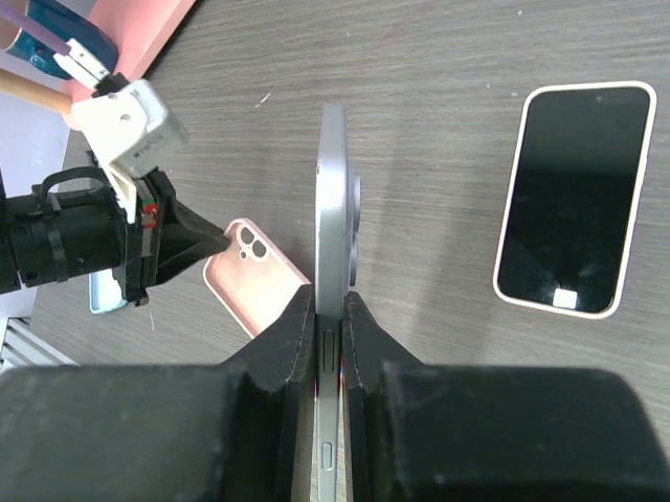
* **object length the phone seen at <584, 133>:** 15 cm
